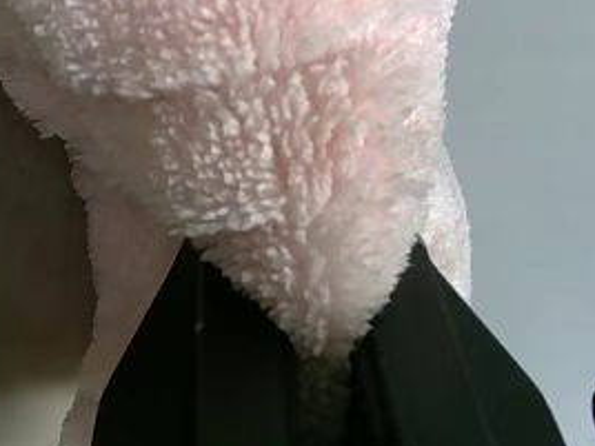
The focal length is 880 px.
depth diff point [72, 436] - point [216, 112]: 43 mm
point [400, 67]-to-point [3, 203] depth gap: 41 mm
point [409, 360] camera depth: 66 mm
farther target (point [105, 438], point [47, 269]): point [47, 269]
point [3, 203] distance from point [400, 67]: 60 mm
